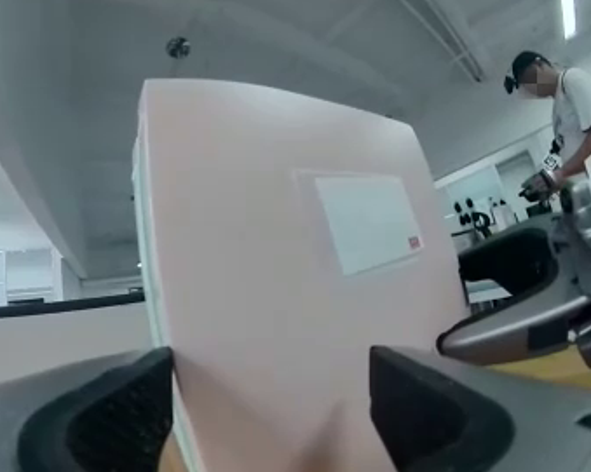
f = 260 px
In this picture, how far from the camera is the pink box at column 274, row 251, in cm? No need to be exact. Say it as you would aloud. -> eleven centimetres
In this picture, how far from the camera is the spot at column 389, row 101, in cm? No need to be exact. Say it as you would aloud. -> three hundred ninety-nine centimetres
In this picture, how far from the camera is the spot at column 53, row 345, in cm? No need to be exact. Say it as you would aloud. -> thirty-nine centimetres
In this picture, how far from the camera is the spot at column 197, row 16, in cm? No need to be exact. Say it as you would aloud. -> one hundred eighty-nine centimetres
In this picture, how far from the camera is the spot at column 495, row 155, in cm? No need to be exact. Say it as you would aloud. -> three hundred ninety centimetres
